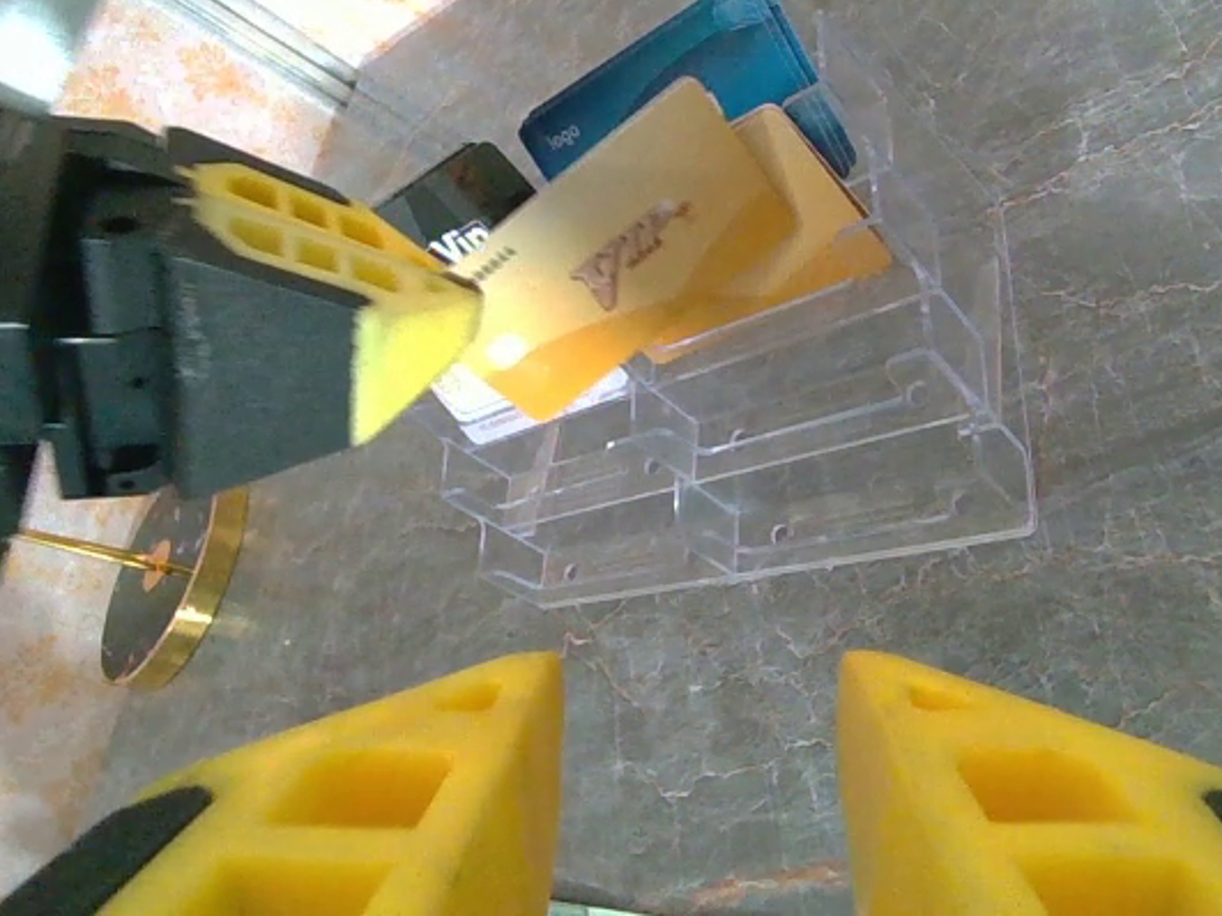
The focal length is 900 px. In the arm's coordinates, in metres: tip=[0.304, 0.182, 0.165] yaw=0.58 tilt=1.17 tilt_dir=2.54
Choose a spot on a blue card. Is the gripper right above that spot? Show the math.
Blue card: at (732, 40)
Where the gripper would land: (1181, 808)
Gap right in the image ≈ -0.025 m
Gap up in the image ≈ 0.162 m
Image right, in the arm's axes = (cos(yaw), sin(yaw)) = (cos(0.58), sin(0.58)) = (0.836, 0.548)
Image up, in the arm's axes = (-sin(yaw), cos(yaw)) = (-0.548, 0.836)
Move = gap right × image right + gap up × image up = -0.025 × (0.836, 0.548) + 0.162 × (-0.548, 0.836) = (-0.110, 0.122) m
Target = tip + move = (0.304, 0.182) + (-0.110, 0.122) = (0.194, 0.304) m
Length of the move = √((-0.110)² + 0.122²) = 0.164 m
Lined up (within 0.02 m)? 0.164 ≥ 0.02, so no
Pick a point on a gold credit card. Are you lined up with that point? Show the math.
Gold credit card: at (668, 212)
Where the gripper would land: (1181, 808)
Gap right in the image ≈ -0.051 m
Gap up in the image ≈ 0.126 m
Image right, in the arm's axes = (cos(yaw), sin(yaw)) = (cos(0.58), sin(0.58)) = (0.836, 0.548)
Image up, in the arm's axes = (-sin(yaw), cos(yaw)) = (-0.548, 0.836)
Move = gap right × image right + gap up × image up = -0.051 × (0.836, 0.548) + 0.126 × (-0.548, 0.836) = (-0.112, 0.077) m
Target = tip + move = (0.304, 0.182) + (-0.112, 0.077) = (0.192, 0.259) m
Length of the move = √((-0.112)² + 0.077²) = 0.136 m
Lined up (within 0.02 m)? 0.136 ≥ 0.02, so no
